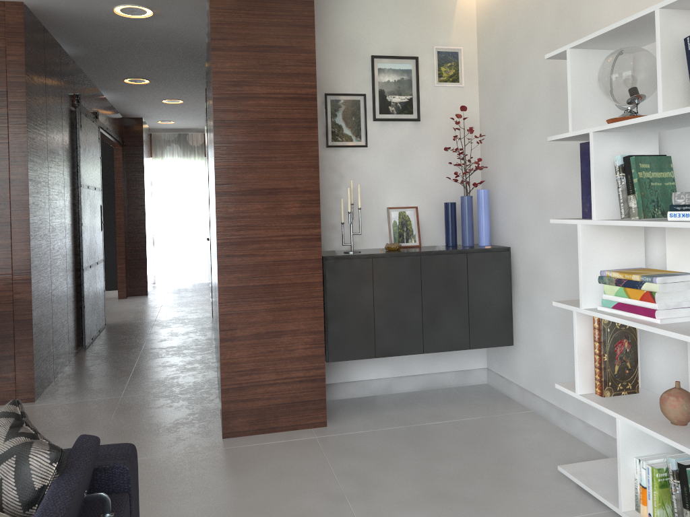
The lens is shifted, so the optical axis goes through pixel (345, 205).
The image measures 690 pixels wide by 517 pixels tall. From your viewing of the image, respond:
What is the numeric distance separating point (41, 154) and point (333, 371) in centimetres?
249

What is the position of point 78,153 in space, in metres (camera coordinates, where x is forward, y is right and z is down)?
(5.18, -2.32, -0.46)

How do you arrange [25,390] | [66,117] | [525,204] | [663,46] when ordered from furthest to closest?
[66,117]
[25,390]
[525,204]
[663,46]

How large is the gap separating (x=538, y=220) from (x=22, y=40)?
11.0ft

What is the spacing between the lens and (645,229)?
2463 mm

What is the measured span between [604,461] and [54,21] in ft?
14.1

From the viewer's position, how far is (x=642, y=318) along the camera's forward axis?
2125 millimetres

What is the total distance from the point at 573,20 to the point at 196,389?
3168 millimetres

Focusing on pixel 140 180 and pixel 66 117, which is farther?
pixel 140 180

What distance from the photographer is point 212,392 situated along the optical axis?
3867 mm

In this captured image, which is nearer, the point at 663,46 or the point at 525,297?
the point at 663,46

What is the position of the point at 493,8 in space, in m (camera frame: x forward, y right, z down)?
(3.68, 0.92, -1.22)

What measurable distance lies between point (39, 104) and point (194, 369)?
219 cm

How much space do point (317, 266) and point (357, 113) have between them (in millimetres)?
1064

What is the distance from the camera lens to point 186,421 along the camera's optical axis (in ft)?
11.0

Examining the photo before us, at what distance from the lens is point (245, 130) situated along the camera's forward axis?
123 inches

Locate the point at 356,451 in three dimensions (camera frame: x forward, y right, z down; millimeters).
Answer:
(2873, 54, 1188)

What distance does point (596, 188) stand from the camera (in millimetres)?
2296

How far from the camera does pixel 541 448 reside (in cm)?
284

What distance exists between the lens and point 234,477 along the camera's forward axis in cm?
263

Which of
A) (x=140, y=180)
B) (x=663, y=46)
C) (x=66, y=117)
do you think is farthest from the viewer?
(x=140, y=180)

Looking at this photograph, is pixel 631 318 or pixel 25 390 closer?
pixel 631 318

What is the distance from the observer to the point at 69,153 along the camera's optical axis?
4991 millimetres
